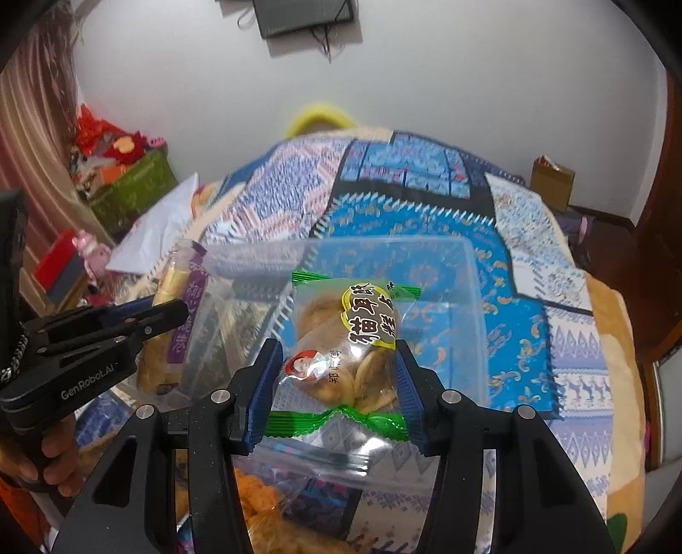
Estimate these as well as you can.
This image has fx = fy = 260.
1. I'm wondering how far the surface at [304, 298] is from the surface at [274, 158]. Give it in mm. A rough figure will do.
~366 mm
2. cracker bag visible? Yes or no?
Yes
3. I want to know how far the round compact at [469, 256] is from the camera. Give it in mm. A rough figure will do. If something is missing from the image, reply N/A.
N/A
